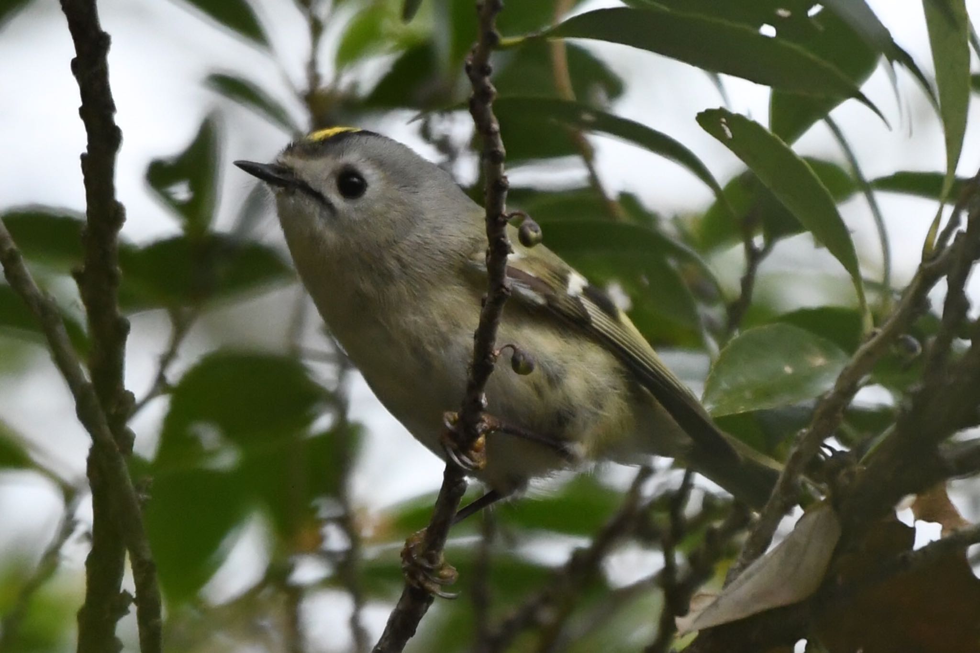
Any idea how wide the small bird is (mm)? 35
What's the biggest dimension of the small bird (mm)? 93
